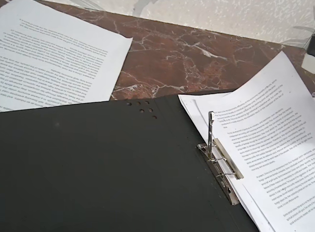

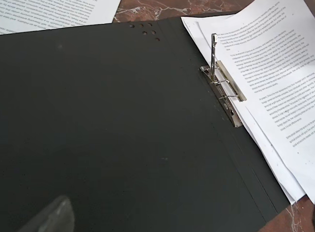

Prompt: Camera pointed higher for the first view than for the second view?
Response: yes

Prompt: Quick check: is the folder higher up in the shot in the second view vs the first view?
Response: yes

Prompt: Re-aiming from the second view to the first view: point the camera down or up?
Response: up

